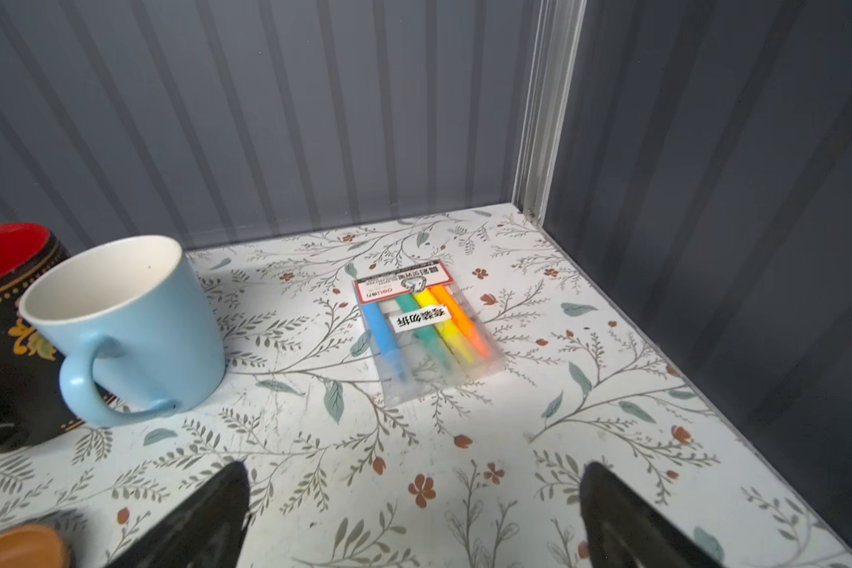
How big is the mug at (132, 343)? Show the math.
True size ≈ 11.6 cm
Edge pixels: (86, 251), (168, 414)
Size in pixels = √((168 − 86)² + (414 − 251)²) = 182 px
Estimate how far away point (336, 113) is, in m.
0.39
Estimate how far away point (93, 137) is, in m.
0.36
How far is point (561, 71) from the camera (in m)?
0.39
